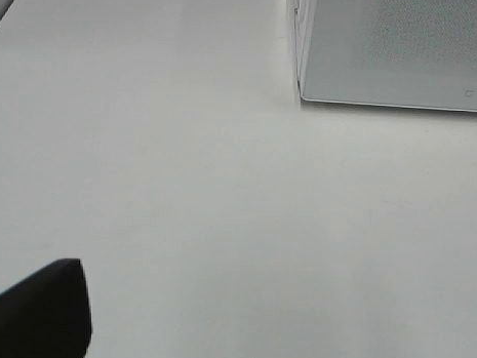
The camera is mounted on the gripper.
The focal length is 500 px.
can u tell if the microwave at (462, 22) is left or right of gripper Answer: Hmm, right.
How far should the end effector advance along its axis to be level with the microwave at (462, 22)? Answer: Close to 38 cm.
